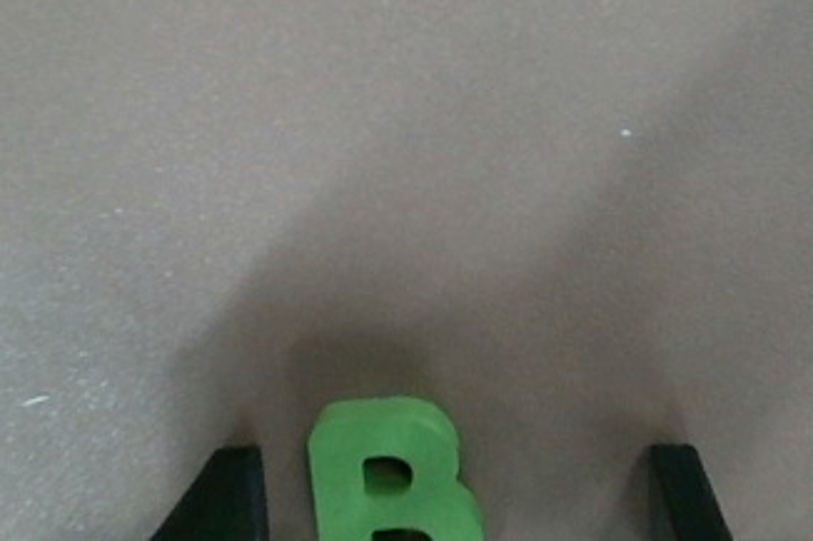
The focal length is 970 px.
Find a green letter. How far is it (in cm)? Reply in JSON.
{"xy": [395, 507], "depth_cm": 14.8}
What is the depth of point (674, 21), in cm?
14.7
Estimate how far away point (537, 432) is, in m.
0.153
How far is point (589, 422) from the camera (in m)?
0.153
